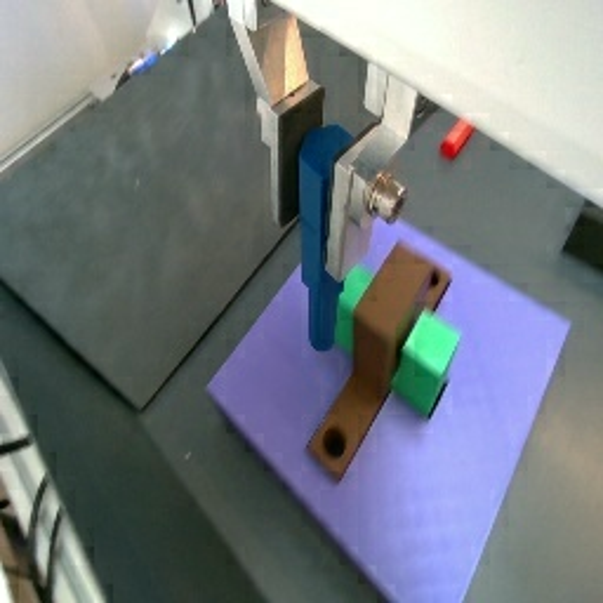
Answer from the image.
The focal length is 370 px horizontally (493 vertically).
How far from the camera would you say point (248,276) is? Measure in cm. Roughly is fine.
approximately 45 centimeters
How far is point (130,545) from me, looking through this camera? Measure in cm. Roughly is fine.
approximately 23 centimeters
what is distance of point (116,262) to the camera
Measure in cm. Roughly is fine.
approximately 38 centimeters
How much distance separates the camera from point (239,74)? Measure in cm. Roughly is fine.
approximately 44 centimeters
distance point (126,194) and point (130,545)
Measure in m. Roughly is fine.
approximately 0.26 meters
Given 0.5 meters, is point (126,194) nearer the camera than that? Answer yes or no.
yes
